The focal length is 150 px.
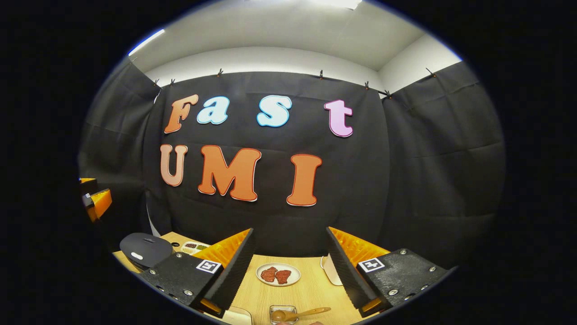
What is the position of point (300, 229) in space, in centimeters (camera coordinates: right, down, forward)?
(6.3, 40.6, 73.1)

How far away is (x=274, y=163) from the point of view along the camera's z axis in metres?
0.753

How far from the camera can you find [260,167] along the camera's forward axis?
29.46 inches

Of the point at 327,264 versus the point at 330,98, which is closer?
the point at 327,264

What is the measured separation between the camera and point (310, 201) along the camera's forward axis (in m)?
0.747

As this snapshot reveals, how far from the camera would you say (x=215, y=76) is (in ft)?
2.579

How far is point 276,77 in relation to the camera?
807mm

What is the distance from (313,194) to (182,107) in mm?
1129

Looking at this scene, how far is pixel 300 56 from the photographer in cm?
121.6

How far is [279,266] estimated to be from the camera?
54.5cm

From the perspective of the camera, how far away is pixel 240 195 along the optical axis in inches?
29.01

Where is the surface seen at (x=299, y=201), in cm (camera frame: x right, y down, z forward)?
(5.3, 21.7, 74.5)

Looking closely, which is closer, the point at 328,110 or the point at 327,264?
the point at 327,264

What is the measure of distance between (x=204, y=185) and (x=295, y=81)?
0.937 meters

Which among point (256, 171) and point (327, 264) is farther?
point (256, 171)

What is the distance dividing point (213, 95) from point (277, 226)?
3.361 ft

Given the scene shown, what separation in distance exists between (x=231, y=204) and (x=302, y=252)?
523 mm

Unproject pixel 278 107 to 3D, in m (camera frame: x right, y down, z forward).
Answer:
(-0.062, -0.381, 0.781)

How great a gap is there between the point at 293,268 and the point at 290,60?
199.5cm

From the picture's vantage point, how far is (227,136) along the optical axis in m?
0.759

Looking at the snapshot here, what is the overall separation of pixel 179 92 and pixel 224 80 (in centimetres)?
42.6
